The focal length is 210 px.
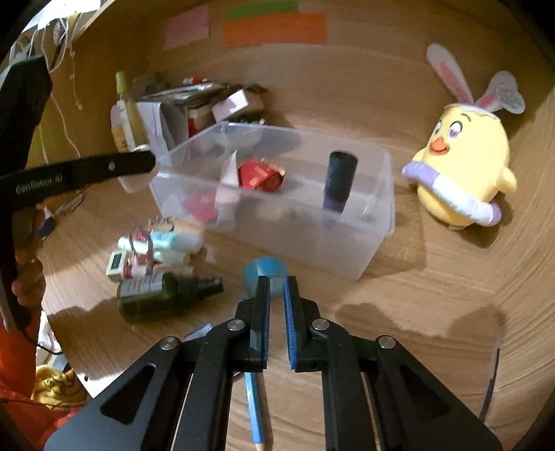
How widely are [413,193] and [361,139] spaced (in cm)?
13.6

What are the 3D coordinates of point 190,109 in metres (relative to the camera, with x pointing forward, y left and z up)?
(0.322, 0.150, 0.219)

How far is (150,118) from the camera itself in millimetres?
305

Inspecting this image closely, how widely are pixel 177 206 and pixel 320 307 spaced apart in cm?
19.3

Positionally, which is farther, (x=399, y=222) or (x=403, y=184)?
(x=403, y=184)

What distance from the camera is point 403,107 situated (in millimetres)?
268

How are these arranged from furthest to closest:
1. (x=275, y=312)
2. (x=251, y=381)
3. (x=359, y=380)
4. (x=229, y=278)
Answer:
(x=229, y=278), (x=275, y=312), (x=251, y=381), (x=359, y=380)

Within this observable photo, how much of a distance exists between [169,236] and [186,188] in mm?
61

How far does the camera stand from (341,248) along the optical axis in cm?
17.1

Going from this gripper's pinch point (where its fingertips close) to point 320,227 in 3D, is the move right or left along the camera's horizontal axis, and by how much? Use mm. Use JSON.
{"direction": "right", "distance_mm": 35}

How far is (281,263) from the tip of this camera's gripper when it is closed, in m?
0.056

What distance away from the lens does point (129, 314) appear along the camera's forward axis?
13.8 centimetres

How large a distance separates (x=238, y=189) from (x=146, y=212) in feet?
0.619

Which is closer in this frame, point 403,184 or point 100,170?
point 100,170

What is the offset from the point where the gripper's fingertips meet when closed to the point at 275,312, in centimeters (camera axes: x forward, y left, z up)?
(4.7, -0.1, -3.4)

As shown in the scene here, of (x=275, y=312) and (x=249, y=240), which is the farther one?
(x=249, y=240)

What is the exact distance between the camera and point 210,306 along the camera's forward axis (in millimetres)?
179

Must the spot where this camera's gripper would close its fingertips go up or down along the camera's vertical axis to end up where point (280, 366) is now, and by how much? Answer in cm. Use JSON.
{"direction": "down", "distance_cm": 6.8}

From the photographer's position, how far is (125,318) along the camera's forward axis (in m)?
0.138

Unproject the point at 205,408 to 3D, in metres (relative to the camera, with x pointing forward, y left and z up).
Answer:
(0.038, 0.017, -0.046)

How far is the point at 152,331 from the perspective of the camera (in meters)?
0.157

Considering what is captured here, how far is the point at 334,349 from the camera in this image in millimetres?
63

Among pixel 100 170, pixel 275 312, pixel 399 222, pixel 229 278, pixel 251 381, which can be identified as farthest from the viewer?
pixel 399 222

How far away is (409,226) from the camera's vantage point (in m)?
0.244

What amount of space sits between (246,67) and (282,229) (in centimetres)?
35.2

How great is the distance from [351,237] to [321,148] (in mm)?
165

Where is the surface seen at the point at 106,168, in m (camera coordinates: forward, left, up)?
(0.109, 0.114, 0.042)
